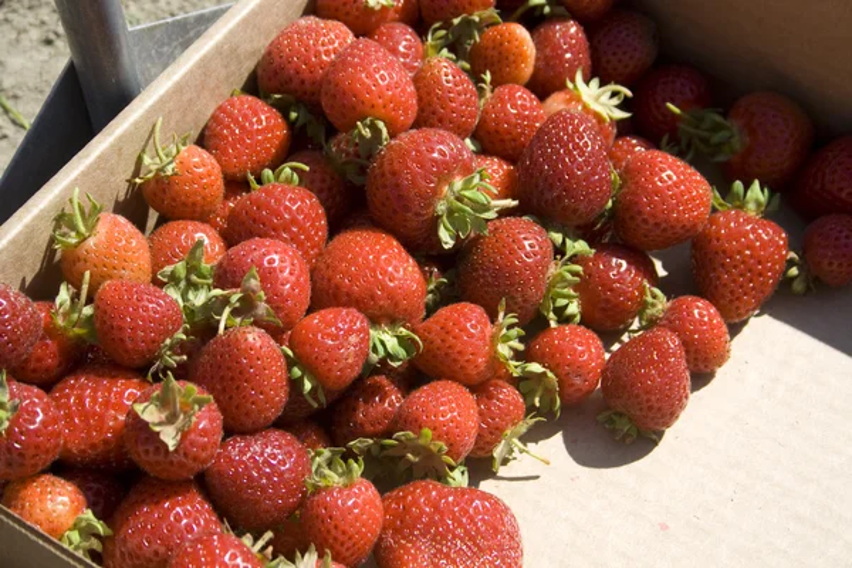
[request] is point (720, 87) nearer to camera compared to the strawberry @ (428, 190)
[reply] nope
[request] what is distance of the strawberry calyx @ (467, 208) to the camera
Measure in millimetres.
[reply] roughly 465mm
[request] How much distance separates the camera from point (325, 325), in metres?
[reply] roughly 0.433m
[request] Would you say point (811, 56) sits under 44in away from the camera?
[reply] yep
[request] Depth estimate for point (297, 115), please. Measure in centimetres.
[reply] roughly 50.1cm
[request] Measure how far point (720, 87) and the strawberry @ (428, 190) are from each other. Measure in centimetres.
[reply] roughly 16.1cm
